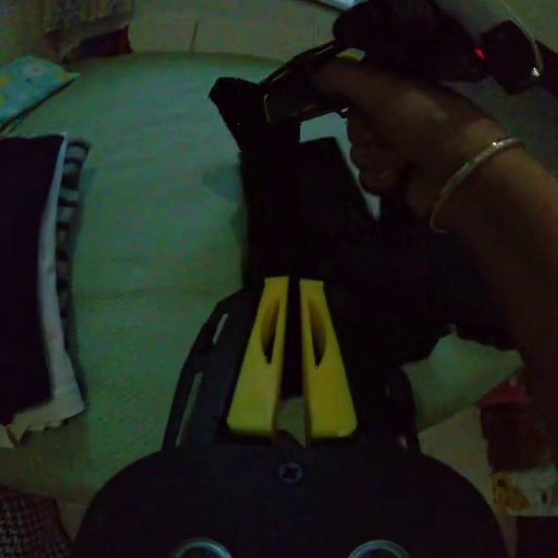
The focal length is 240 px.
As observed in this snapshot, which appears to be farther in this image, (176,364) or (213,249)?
(213,249)

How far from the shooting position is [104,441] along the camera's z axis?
21.8cm

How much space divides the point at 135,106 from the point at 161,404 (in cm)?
82.8

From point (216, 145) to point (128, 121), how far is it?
0.306m

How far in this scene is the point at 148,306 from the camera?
0.316 metres

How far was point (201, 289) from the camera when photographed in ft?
1.142

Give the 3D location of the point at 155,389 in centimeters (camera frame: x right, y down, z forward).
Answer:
(-16.6, 14.3, 27.1)

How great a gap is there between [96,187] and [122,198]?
7.8 cm

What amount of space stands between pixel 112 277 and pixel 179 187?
8.44 inches

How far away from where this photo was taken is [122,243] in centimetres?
34.4

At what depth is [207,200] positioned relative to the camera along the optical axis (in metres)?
0.425

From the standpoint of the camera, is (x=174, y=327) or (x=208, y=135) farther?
(x=208, y=135)

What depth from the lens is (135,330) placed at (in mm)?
296

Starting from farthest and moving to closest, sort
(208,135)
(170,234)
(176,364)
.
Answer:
(208,135)
(170,234)
(176,364)

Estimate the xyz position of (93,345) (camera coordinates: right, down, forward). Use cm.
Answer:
(-26.5, 8.8, 26.9)

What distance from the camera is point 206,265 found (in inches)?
14.45

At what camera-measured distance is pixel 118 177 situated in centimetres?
40.3

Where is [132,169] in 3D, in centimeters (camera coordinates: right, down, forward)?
(-31.1, -23.3, 42.1)

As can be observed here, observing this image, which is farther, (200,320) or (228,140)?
(228,140)

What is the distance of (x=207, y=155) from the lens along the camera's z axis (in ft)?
1.596

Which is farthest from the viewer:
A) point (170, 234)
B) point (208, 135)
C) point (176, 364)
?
point (208, 135)

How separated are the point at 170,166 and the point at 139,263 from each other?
9.40 inches

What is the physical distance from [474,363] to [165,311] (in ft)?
2.133
